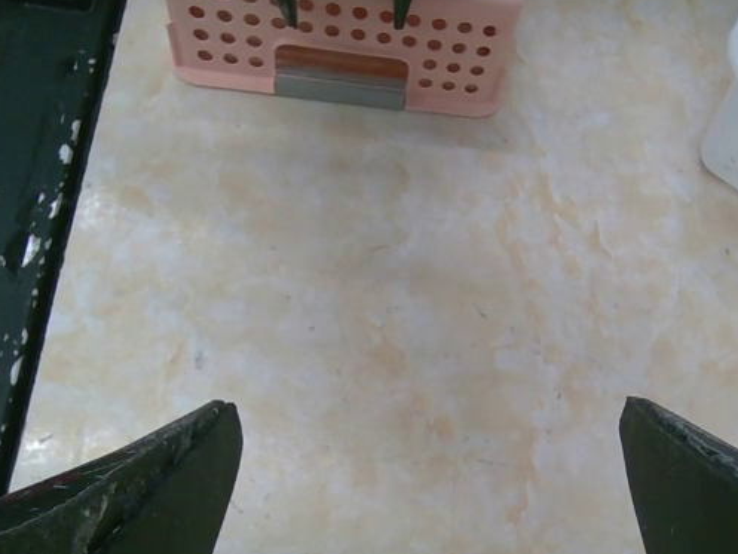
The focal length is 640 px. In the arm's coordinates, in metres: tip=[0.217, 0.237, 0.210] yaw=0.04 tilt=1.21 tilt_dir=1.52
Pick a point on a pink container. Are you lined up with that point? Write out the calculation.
Pink container: pixel (434, 63)
Where the gripper would land if it went straight down: (350, 494)
Gap right in the image ≈ 0.034 m
Gap up in the image ≈ 0.245 m
Image right, in the arm's axes = (cos(yaw), sin(yaw)) = (cos(0.04), sin(0.04)) = (0.999, 0.040)
Image up, in the arm's axes = (-sin(yaw), cos(yaw)) = (-0.040, 0.999)
Move = gap right × image right + gap up × image up = 0.034 × (0.999, 0.040) + 0.245 × (-0.040, 0.999) = (0.024, 0.246) m
Target = tip + move = (0.217, 0.237) + (0.024, 0.246) = (0.241, 0.483) m
Distance to move = √(0.024² + 0.246²) = 0.247 m
Lined up (within 0.02 m)? 0.247 ≥ 0.02, so no
